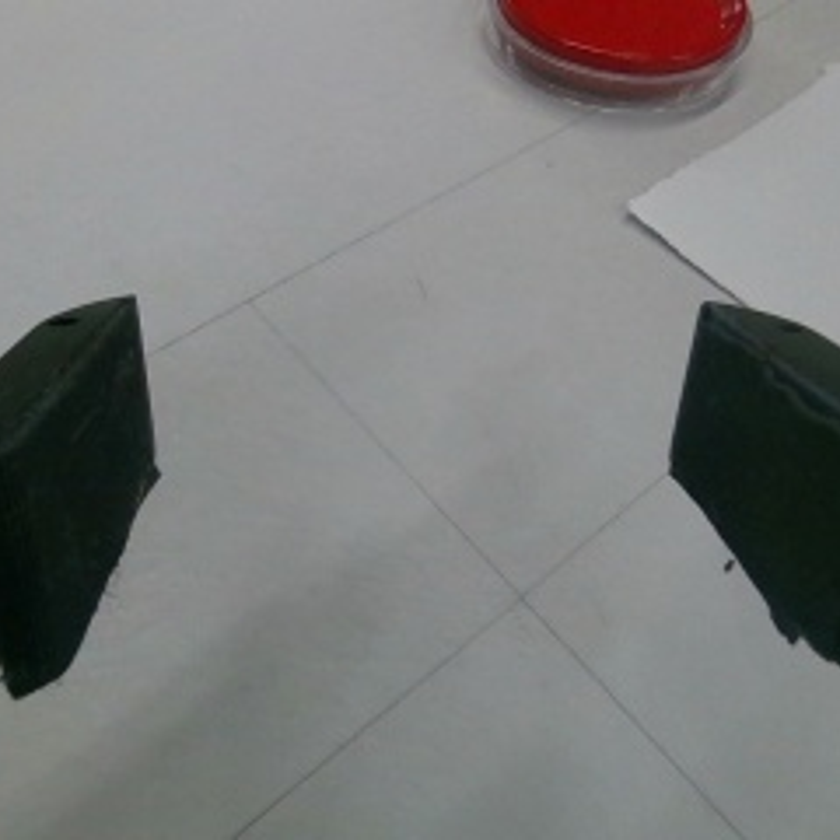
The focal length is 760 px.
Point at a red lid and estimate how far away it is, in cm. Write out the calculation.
Pixel: (603, 43)
Opposite edges: (526, 36), (740, 36)
Size in the image = 740 - 526 = 214 px
Physical size ≈ 6.4 cm
Distance = focal length · physical size / size in the image = 760 · 6.4 / 214 = 22.7 cm
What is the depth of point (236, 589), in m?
0.143
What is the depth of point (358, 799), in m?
0.125
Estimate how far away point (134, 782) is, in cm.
12.5
